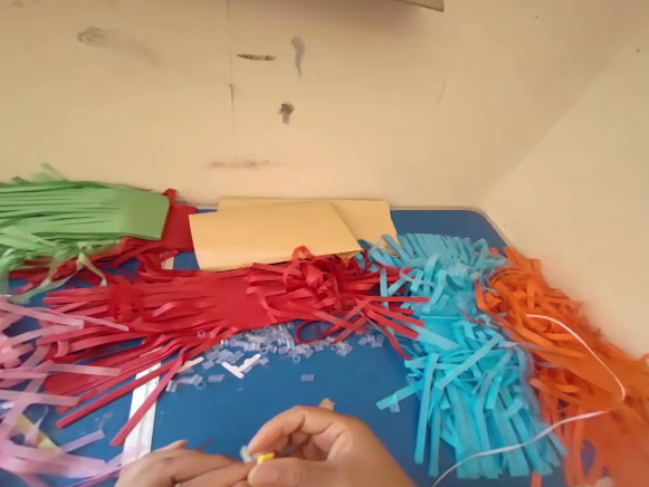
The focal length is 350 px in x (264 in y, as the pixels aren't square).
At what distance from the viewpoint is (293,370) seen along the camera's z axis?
0.408 meters

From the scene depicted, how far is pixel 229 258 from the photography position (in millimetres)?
518

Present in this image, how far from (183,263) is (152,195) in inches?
6.60

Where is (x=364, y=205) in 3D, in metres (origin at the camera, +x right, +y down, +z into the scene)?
(0.077, -0.092, 0.658)

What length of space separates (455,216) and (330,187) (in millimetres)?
285

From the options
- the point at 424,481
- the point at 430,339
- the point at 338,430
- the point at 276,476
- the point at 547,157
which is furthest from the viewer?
the point at 547,157

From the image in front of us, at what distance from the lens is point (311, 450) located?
24.4 centimetres

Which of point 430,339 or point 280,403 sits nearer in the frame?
point 280,403

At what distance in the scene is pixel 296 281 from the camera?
484mm

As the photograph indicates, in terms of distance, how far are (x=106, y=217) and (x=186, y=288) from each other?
0.178 metres

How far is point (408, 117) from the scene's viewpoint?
53.0 cm

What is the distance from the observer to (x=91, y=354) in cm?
39.4

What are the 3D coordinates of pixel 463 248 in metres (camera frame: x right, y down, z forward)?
(0.248, 0.011, 0.606)

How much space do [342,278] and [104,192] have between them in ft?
1.228

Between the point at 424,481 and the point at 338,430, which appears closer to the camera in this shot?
the point at 338,430

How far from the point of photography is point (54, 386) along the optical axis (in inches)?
14.59

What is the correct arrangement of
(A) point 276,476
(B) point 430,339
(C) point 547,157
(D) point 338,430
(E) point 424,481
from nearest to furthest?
(A) point 276,476 < (D) point 338,430 < (E) point 424,481 < (B) point 430,339 < (C) point 547,157

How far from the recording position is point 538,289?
0.521 metres

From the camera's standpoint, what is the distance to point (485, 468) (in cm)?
33.9

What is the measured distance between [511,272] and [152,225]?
0.561 m

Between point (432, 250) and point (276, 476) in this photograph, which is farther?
point (432, 250)

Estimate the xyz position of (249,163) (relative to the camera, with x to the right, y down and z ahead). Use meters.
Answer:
(-0.112, -0.162, 0.568)

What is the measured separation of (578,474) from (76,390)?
1.795 ft
